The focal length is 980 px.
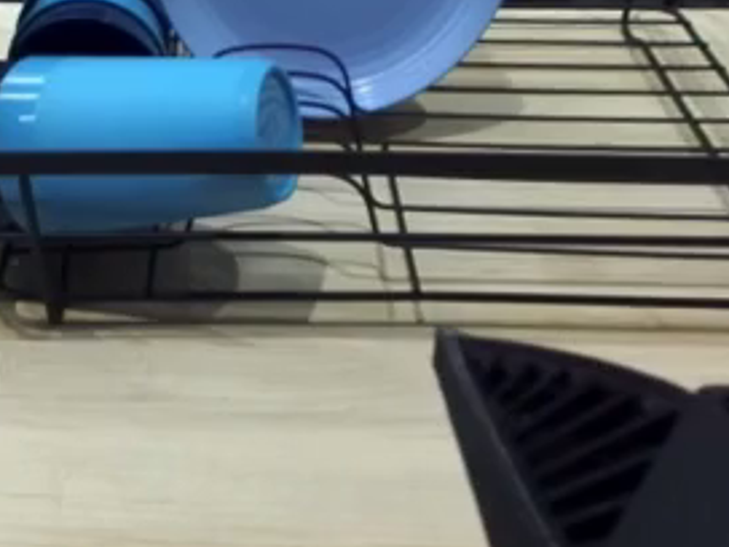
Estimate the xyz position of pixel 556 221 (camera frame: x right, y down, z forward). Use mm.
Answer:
(88, -25, 482)

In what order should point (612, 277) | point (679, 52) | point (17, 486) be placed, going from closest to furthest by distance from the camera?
point (17, 486)
point (612, 277)
point (679, 52)

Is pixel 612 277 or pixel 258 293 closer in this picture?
pixel 258 293

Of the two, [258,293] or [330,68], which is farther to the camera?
[330,68]

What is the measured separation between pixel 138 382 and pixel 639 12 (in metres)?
0.436

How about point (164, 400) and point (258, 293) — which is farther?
point (258, 293)

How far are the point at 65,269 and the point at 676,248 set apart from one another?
0.275 meters

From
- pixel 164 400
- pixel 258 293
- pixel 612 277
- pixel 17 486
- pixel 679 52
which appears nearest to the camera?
pixel 17 486

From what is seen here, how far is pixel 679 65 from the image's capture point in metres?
0.606

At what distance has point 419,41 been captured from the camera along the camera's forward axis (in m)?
0.503

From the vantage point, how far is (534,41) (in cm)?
62.1

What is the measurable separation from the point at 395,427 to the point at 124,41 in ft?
0.651

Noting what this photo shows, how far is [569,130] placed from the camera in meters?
0.544

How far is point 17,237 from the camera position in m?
0.359

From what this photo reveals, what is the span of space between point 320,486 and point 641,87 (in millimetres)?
340

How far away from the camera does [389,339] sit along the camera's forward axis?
41.2 cm

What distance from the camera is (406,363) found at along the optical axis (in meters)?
0.402

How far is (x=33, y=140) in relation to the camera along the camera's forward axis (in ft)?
1.143

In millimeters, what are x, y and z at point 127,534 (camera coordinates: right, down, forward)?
(-81, 89, 327)

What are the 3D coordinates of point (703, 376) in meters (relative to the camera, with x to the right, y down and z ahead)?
(0.131, 0.041, 0.414)

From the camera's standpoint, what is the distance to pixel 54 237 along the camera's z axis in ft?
1.213

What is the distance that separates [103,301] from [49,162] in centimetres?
8.9

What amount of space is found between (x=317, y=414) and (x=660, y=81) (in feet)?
1.069
